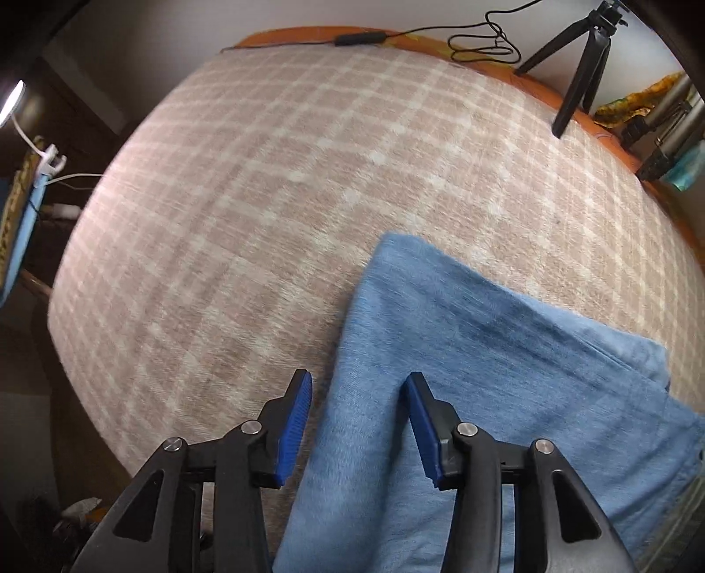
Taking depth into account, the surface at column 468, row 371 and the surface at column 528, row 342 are 3 centimetres apart.
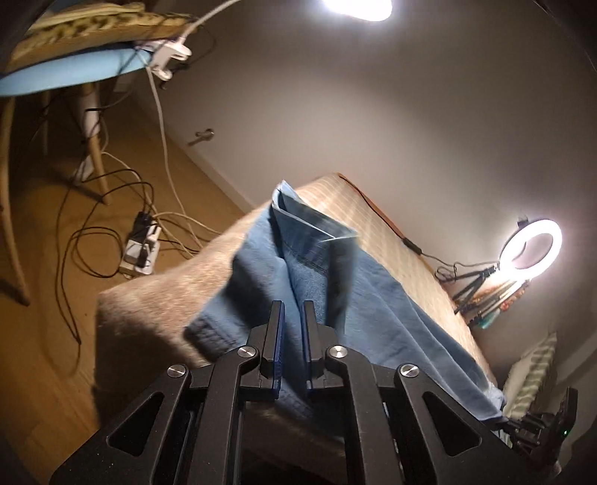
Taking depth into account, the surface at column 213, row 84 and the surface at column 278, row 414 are 87 centimetres apart.
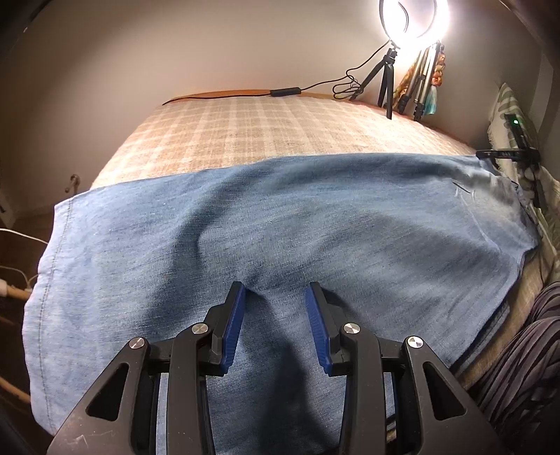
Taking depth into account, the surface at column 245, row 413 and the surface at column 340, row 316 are 7 centimetres apart.
